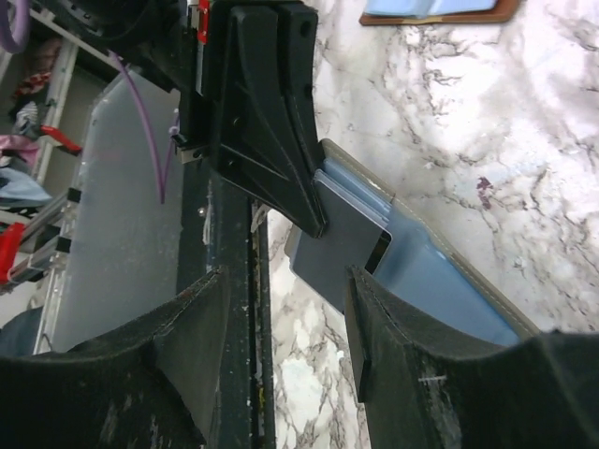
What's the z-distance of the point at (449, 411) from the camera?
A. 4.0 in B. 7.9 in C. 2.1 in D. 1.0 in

C.

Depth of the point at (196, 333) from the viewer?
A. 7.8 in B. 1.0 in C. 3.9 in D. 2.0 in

C.

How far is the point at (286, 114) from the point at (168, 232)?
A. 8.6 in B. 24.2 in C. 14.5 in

C.

